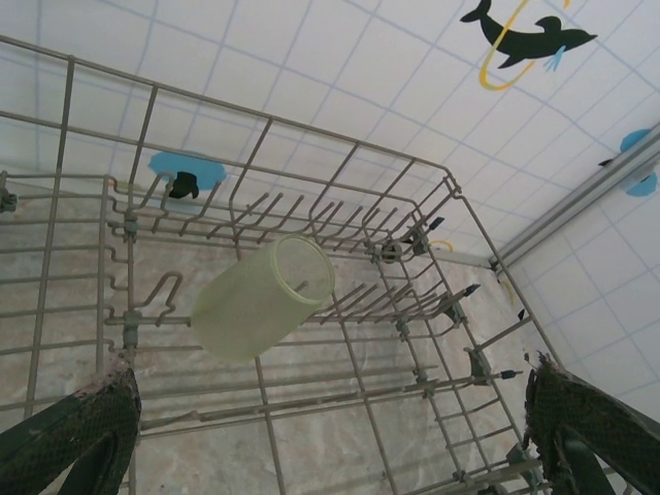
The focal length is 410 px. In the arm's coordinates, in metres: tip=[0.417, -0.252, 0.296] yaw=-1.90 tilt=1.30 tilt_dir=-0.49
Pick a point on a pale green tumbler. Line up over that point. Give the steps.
Pale green tumbler: pixel (258, 301)
Going straight down, the gripper lands: below the picture
Error right in the picture ≈ 0.025 m
Error up in the picture ≈ 0.136 m
Picture right, in the arm's axes = (cos(yaw), sin(yaw)) = (cos(-1.90), sin(-1.90)) = (-0.323, -0.946)
Picture up, in the arm's axes = (-sin(yaw), cos(yaw)) = (0.946, -0.323)
Move = error right * picture right + error up * picture up = 0.025 * (-0.323, -0.946) + 0.136 * (0.946, -0.323) = (0.121, -0.068) m
New position = tip + move = (0.417, -0.252) + (0.121, -0.068) = (0.538, -0.320) m
Distance to move = sqrt(0.121^2 + (-0.068)^2) = 0.139 m
Already lined up (within 0.02 m)? 0.139 >= 0.02, so no
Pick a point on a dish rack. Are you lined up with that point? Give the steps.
Dish rack: pixel (90, 232)
Going straight down, the gripper lands: below the picture
Error right in the picture ≈ -0.119 m
Error up in the picture ≈ 0.253 m
Picture right, in the arm's axes = (cos(yaw), sin(yaw)) = (cos(-1.90), sin(-1.90)) = (-0.323, -0.946)
Picture up, in the arm's axes = (-sin(yaw), cos(yaw)) = (0.946, -0.323)
Move = error right * picture right + error up * picture up = -0.119 * (-0.323, -0.946) + 0.253 * (0.946, -0.323) = (0.278, 0.031) m
New position = tip + move = (0.417, -0.252) + (0.278, 0.031) = (0.695, -0.221) m
Distance to move = sqrt(0.278^2 + 0.031^2) = 0.280 m
Lined up (within 0.02 m)? 0.280 >= 0.02, so no
